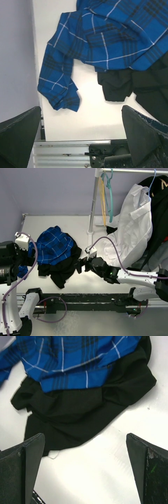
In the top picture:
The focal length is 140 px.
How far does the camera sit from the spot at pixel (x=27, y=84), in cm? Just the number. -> 46.4
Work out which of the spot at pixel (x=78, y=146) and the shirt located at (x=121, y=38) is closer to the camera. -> shirt located at (x=121, y=38)
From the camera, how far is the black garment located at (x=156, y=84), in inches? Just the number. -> 13.2
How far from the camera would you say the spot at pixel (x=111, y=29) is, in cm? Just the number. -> 33.8
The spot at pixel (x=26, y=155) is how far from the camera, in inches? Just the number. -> 4.4
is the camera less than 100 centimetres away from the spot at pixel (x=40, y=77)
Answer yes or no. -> Yes.
